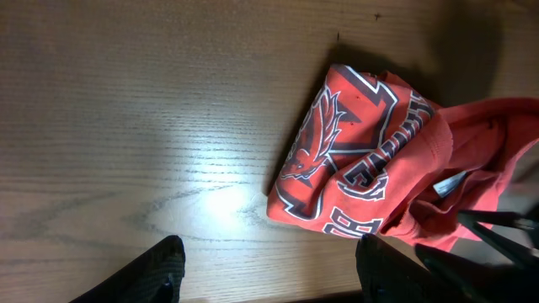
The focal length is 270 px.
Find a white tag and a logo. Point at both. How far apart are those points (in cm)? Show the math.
White tag: at (446, 185), depth ≈ 25.8 cm
Logo: at (307, 156), depth ≈ 24.0 cm
Difference across the image ≈ 13.8 cm
Depth difference = 25.8 - 24.0 = 1.8 cm
Distance = √(difference across the image² + depth difference²) = √(13.8² + 1.8²) = 13.9 cm
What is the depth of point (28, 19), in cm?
18.2
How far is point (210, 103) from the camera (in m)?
0.234
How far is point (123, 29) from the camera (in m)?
0.196
